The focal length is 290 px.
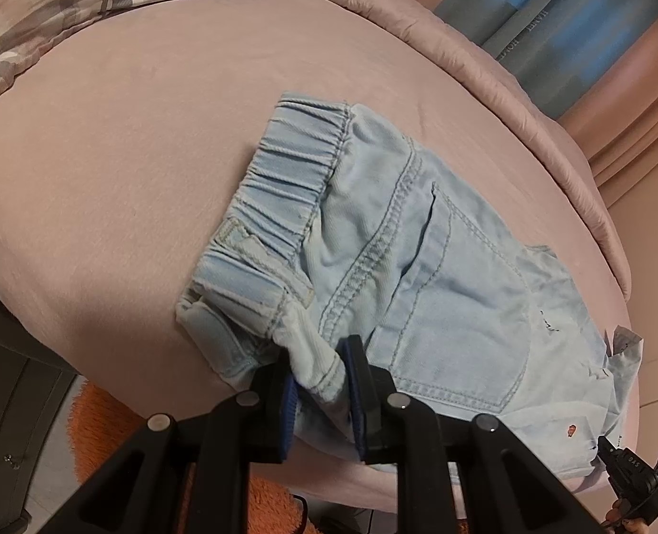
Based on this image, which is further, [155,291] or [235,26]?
[235,26]

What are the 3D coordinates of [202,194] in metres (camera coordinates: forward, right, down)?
(0.126, -0.059, -0.034)

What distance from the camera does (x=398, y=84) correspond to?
0.307 metres

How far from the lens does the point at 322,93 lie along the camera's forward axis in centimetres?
21.3

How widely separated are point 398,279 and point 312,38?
1.052ft

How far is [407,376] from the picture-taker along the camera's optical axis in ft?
0.432

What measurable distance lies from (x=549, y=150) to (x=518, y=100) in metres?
0.147

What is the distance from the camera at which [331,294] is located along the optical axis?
12.5 cm

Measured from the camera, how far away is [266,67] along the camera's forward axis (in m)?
0.201

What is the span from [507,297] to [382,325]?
113 mm

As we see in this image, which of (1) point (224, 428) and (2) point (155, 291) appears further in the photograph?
(2) point (155, 291)

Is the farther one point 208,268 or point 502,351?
point 502,351

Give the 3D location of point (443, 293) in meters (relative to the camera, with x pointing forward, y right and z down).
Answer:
(0.156, 0.065, 0.015)

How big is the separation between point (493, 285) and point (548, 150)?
648mm

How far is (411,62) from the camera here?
0.409 metres

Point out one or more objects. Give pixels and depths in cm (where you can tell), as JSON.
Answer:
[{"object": "pants", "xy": [417, 255], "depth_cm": 14.9}, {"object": "pink bed", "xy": [84, 174], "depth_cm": 10.1}, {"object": "plaid pillow", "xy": [36, 13]}]

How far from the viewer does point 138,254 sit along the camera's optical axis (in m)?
0.102

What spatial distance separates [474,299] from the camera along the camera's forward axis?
0.546 ft
